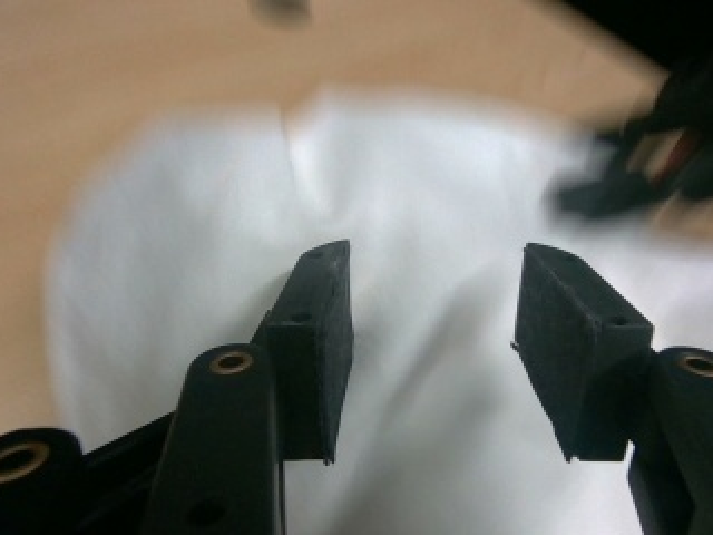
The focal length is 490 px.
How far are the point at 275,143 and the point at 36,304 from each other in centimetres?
15.1

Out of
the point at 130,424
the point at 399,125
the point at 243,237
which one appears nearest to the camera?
the point at 130,424

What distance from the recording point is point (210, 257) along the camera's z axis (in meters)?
0.245

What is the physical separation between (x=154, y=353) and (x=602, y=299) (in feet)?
0.615

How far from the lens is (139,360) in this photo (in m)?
0.211

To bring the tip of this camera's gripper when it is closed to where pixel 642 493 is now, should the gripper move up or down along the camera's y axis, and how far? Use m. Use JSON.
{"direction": "down", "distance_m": 0.038}

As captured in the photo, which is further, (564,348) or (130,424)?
(130,424)

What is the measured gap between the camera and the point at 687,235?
0.291 metres

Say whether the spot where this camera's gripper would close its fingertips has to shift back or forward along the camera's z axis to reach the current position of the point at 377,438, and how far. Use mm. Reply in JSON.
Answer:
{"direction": "forward", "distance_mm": 94}

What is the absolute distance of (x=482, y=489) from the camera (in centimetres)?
19.3

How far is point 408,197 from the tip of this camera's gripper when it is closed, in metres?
0.183

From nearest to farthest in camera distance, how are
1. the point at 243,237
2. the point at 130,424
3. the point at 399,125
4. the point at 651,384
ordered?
1. the point at 651,384
2. the point at 130,424
3. the point at 243,237
4. the point at 399,125

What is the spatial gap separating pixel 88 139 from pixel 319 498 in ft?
0.763

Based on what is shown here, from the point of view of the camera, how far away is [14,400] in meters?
0.196

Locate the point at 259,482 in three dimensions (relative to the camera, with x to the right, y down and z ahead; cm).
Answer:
(-1.0, 2.3, 5.3)

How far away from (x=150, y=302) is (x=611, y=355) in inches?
8.02

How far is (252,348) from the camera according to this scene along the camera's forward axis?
0.078 metres

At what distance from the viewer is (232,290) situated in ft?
0.770

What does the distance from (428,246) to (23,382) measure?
0.627 ft

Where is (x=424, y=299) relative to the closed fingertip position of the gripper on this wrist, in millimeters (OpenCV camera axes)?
(22, 21, 136)

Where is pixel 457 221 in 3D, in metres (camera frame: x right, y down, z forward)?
(0.059, -0.027, 0.277)

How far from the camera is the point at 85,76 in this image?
0.316m

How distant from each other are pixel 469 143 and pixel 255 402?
29.0 cm

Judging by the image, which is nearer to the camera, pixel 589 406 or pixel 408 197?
pixel 589 406

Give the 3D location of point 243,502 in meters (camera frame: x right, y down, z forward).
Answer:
(-0.011, 0.024, 0.050)

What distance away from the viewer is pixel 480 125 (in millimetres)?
335

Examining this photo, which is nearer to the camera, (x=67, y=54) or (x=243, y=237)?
(x=243, y=237)
